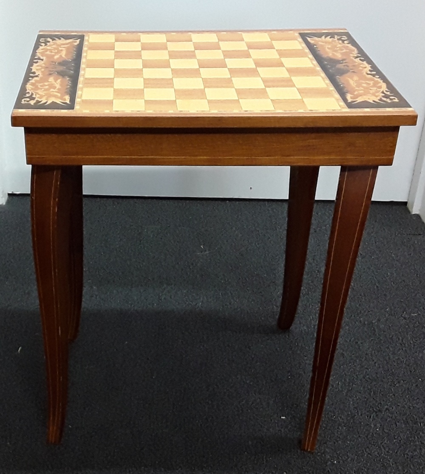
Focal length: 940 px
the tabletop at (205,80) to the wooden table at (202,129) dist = 10.0 centimetres.
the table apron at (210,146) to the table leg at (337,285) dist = 23.4 centimetres.
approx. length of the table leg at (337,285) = 33.1 centimetres.
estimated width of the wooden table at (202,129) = 43.6 centimetres.
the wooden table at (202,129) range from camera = 99.6 centimetres.
